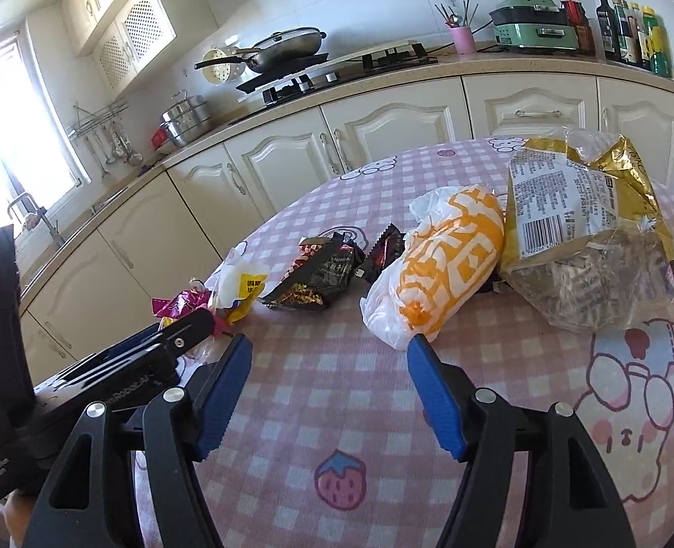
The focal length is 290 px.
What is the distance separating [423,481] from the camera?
4.10 inches

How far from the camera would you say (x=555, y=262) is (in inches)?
4.85

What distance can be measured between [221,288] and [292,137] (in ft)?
2.596

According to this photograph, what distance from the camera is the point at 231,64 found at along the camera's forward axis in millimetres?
1145

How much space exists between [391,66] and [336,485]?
1021 mm

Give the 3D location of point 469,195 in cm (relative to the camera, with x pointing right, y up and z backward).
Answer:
(8.3, 4.8, -16.3)

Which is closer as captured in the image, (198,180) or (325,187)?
(325,187)

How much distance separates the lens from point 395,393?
14.6 centimetres

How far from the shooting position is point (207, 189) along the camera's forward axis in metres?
1.134

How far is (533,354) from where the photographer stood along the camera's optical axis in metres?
0.129

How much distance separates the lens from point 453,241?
14.3 centimetres

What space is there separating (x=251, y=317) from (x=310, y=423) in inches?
4.38

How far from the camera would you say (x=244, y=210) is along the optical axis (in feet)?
3.788

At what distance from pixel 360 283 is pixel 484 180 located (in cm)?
17.8

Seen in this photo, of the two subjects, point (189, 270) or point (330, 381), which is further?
point (189, 270)

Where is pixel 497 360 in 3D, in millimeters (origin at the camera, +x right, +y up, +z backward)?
(88, -48, -136)

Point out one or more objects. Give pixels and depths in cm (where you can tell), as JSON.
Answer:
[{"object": "orange-and-white plastic bag", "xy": [441, 278], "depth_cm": 13.4}, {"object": "gold bag", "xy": [586, 227]}]

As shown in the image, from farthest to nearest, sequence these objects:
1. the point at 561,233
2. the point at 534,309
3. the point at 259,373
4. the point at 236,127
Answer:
1. the point at 236,127
2. the point at 259,373
3. the point at 534,309
4. the point at 561,233
